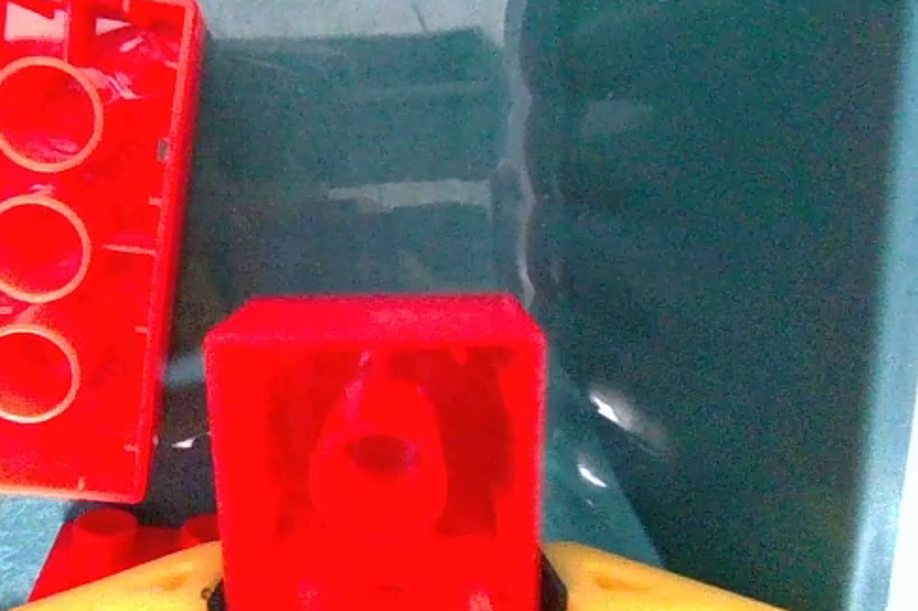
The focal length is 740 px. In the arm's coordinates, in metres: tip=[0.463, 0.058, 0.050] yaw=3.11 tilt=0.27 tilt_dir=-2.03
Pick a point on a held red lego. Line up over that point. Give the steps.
Held red lego: pixel (373, 442)
Spot straight below the gripper: (392, 578)
Gap right in the image ≈ -0.004 m
Gap up in the image ≈ 0.023 m
Image right, in the arm's axes = (cos(yaw), sin(yaw)) = (cos(3.11), sin(3.11)) = (-1.000, 0.032)
Image up, in the arm's axes = (-sin(yaw), cos(yaw)) = (-0.032, -1.000)
Move = gap right × image right + gap up × image up = -0.004 × (-1.000, 0.032) + 0.023 × (-0.032, -1.000) = (0.003, -0.023) m
Goal = tip + move = (0.463, 0.058) + (0.003, -0.023) = (0.466, 0.035) m
Distance to move = √(0.003² + (-0.023)²) = 0.023 m
Lined up before moving (within 0.02 m)? 0.023 ≥ 0.02, so no
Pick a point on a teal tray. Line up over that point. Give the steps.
Teal tray: pixel (689, 123)
Spot straight below the gripper: (392, 578)
Gap right in the image ≈ 0.035 m
Gap up in the image ≈ 0.056 m
Image right, in the arm's axes = (cos(yaw), sin(yaw)) = (cos(3.11), sin(3.11)) = (-1.000, 0.032)
Image up, in the arm's axes = (-sin(yaw), cos(yaw)) = (-0.032, -1.000)
Move = gap right × image right + gap up × image up = 0.035 × (-1.000, 0.032) + 0.056 × (-0.032, -1.000) = (-0.037, -0.055) m
Goal = tip + move = (0.463, 0.058) + (-0.037, -0.055) = (0.426, 0.003) m
Distance to move = √((-0.037)² + (-0.055)²) = 0.066 m
Lined up before moving (within 0.02 m)? 0.066 ≥ 0.02, so no
